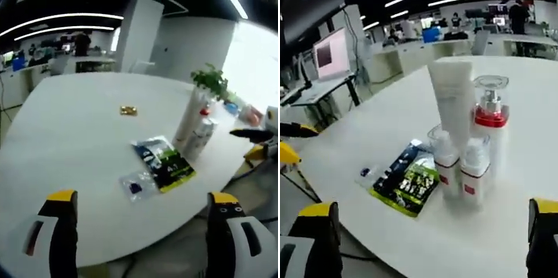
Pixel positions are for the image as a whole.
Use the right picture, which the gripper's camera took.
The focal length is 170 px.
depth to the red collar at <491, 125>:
17.2 centimeters.
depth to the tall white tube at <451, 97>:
19.3 centimeters.
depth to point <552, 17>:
245.0 centimeters.
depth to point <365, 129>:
50.6 centimeters.
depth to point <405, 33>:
409.9 centimeters.
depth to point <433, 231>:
21.1 centimeters.
